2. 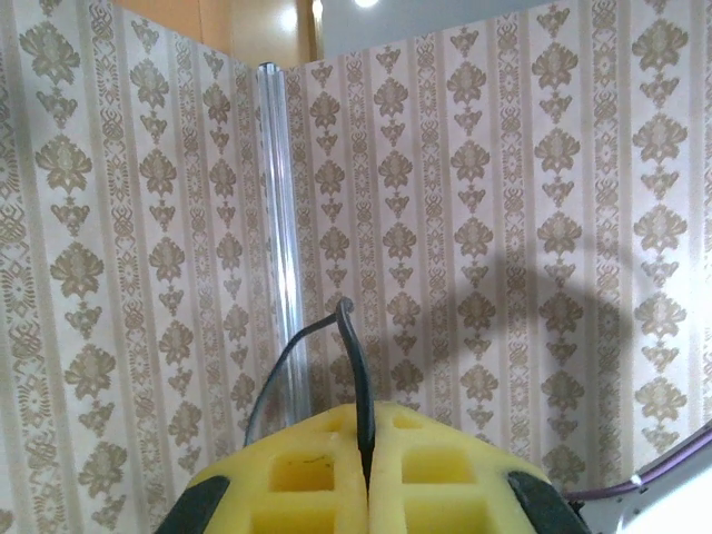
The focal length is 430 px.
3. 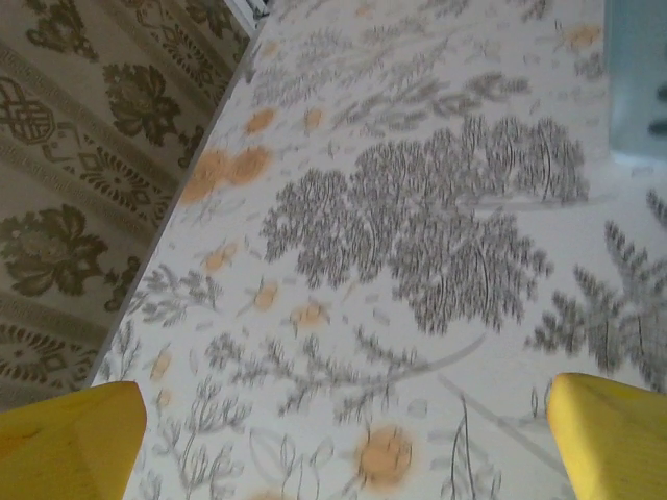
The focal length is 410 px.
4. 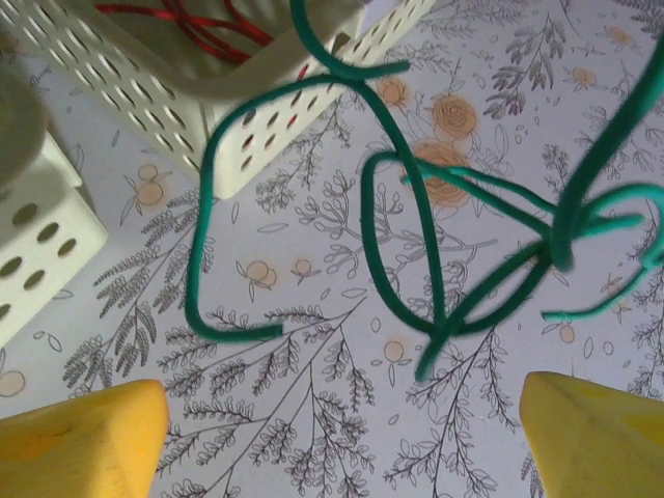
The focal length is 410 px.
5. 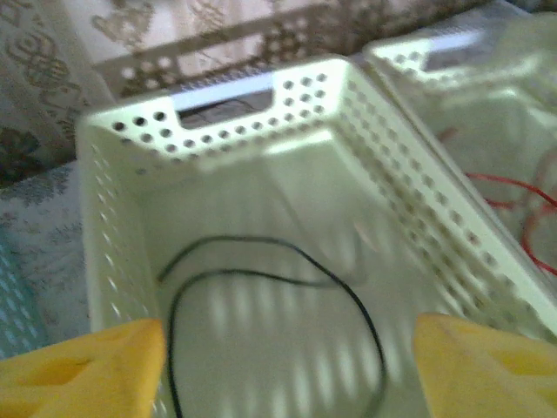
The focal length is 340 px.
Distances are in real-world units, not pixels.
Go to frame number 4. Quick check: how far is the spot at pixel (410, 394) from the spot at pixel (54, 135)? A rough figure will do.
The distance is about 0.20 m.

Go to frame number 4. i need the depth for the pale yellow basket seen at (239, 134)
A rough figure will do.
Its depth is about 0.14 m.

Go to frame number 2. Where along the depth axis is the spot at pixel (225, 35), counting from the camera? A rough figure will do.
1.74 m from the camera.

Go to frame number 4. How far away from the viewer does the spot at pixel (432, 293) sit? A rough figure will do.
About 0.19 m.

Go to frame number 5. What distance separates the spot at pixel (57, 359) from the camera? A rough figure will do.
Estimated at 0.07 m.

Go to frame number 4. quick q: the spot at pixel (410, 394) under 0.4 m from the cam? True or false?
true

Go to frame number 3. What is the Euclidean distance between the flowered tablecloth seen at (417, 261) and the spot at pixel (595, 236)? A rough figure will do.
Roughly 0.07 m in a straight line.

